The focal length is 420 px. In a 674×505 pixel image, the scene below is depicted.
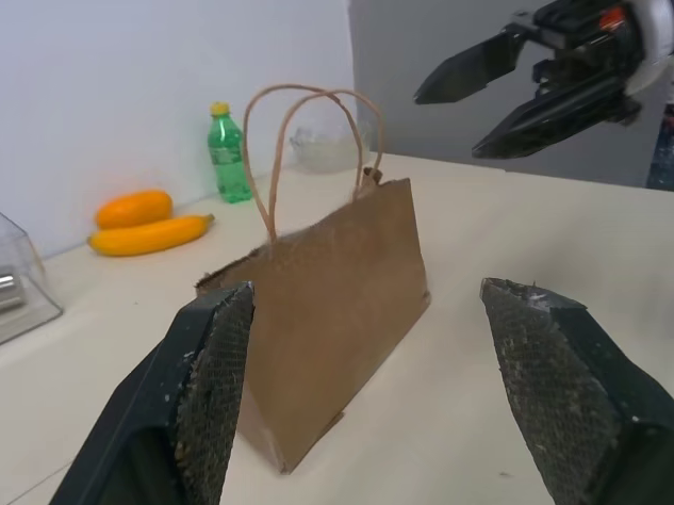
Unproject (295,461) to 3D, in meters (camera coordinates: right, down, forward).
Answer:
(-0.026, 0.132, 0.260)

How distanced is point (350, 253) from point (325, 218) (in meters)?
0.038

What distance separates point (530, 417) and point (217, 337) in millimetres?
62

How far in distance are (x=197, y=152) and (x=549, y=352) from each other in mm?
741

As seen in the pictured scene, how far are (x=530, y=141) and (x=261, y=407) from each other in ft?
0.658

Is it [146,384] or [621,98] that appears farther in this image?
[621,98]

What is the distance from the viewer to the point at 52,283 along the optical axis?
0.529 meters

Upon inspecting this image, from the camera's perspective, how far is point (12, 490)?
269 mm

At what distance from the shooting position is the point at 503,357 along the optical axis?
0.094 m

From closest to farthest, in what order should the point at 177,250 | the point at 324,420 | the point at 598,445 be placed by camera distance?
the point at 598,445, the point at 324,420, the point at 177,250

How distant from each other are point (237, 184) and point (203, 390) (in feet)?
2.180

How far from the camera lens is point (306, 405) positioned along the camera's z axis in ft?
0.878

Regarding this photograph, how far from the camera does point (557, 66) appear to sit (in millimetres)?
224

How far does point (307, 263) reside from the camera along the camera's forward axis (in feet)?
0.869

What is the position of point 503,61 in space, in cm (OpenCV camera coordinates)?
(10.5, -12.1, 26.3)

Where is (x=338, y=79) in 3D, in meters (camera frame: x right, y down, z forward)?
(0.002, -0.365, 0.881)

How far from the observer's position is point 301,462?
264mm

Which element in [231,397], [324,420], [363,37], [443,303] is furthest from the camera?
[363,37]

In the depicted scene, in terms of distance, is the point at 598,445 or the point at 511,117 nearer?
the point at 598,445

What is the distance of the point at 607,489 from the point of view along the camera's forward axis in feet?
0.201

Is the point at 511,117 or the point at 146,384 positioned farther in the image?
the point at 511,117

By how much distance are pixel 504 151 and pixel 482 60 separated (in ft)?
0.324

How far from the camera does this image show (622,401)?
0.059m
